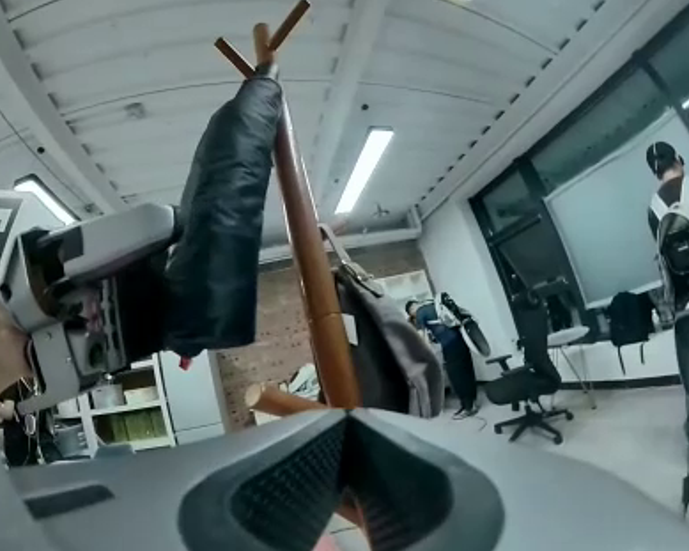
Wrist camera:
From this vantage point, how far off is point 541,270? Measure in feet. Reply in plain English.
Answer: The camera is separated from point 541,270 by 8 ft.
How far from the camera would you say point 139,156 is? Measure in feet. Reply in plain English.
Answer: From the lens, point 139,156 is about 5 ft away.
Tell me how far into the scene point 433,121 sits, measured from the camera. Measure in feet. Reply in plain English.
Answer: Seen from the camera, point 433,121 lies at a depth of 7 ft.
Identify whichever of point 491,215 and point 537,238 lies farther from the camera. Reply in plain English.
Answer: Ranking point 491,215 and point 537,238 by depth, the farther comes out as point 491,215.
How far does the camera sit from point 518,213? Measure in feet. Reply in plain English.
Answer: The estimated depth of point 518,213 from the camera is 8 ft.
